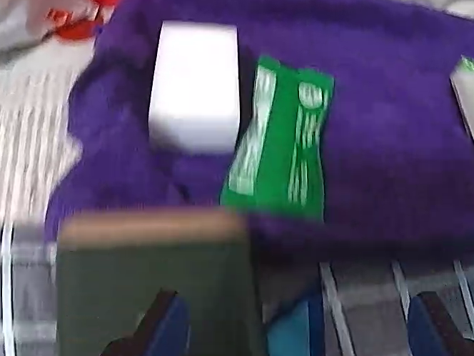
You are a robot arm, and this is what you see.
### Suppose the small green packet located at (275, 172) leans over sideways onto the white sponge block located at (195, 95). Which side of the small green packet located at (275, 172) should be propped, right or left, camera's view?
left

### Cropping slivers off the image's upper edge, which object is lost sooner, the small green packet located at (275, 172) or the white sponge block located at (195, 95)?
the white sponge block

### If the white sponge block located at (195, 95) and the small green packet located at (275, 172) are sorted by x with reverse=True, which ends up last, the small green packet located at (275, 172) or the white sponge block located at (195, 95)?
the white sponge block

### Cropping in from just one edge, from which edge, top or bottom, would the small green packet located at (275, 172) survive longer than the white sponge block located at (195, 95)?
top

